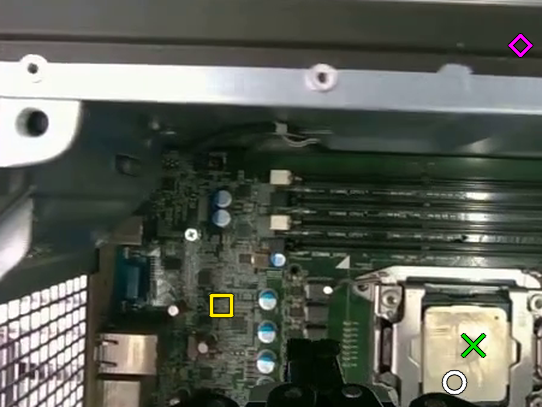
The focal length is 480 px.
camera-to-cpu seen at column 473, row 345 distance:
220 millimetres.
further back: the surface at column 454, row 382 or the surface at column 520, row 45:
The surface at column 454, row 382.
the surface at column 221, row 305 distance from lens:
230 millimetres.
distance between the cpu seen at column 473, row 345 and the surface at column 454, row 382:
19 millimetres.
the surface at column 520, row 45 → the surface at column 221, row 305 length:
181 millimetres.
